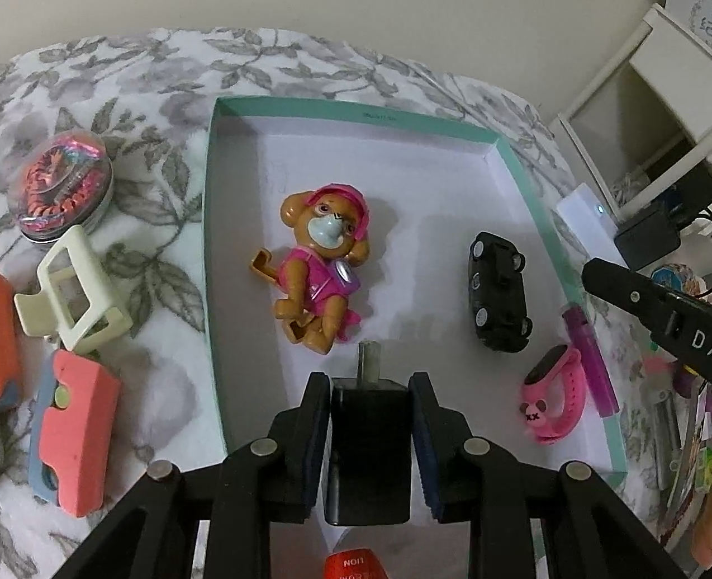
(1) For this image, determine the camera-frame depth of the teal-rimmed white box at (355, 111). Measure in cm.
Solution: 21.6
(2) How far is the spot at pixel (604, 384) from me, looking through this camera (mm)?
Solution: 178
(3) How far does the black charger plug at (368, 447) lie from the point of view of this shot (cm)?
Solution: 10.1
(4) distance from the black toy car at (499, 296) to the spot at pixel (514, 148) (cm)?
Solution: 22.5
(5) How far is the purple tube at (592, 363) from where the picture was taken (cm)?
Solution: 18.9
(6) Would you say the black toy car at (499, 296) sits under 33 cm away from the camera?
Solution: Yes.
